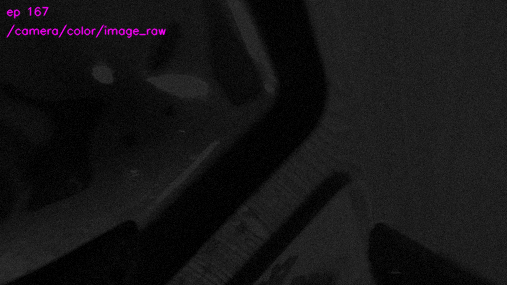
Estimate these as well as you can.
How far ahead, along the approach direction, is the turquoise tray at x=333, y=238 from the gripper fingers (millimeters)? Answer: I'd say 163 mm.
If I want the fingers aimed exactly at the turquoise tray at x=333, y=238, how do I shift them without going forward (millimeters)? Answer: Approximately 98 mm right and 173 mm down.
